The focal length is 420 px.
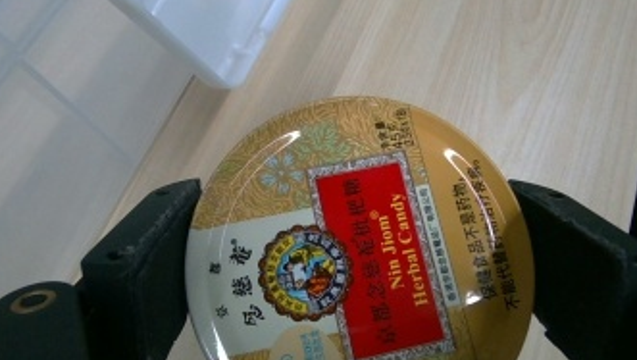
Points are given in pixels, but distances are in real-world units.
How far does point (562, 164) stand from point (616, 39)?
0.266 feet

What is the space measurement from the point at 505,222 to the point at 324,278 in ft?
0.12

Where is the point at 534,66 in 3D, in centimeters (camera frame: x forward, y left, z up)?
(20.9, -10.8, 5.7)

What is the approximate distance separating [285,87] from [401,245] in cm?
13.3

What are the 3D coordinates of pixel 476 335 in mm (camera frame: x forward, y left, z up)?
(77, -29, -29)

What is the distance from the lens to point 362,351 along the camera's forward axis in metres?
0.08

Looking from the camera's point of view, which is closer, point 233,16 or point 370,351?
point 370,351

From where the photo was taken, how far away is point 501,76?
206 millimetres

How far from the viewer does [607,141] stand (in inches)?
7.91

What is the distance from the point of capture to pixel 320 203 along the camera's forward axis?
8.0 cm

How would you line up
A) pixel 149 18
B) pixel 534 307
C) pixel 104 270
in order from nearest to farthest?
pixel 104 270 < pixel 534 307 < pixel 149 18

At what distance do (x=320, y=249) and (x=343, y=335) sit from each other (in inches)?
0.64

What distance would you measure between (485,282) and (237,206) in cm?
4.9

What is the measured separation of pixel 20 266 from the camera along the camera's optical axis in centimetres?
16.6

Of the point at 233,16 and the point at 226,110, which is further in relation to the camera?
the point at 226,110

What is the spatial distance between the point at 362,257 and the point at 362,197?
0.037 ft

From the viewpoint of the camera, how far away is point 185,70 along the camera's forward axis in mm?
195

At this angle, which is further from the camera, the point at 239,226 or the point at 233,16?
the point at 233,16

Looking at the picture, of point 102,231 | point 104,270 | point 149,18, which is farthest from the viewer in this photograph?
point 102,231

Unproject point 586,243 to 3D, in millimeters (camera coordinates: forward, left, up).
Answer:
(73, -47, -11)

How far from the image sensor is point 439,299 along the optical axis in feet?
0.26

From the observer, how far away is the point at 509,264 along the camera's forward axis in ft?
0.26

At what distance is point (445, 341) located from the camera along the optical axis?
76 mm
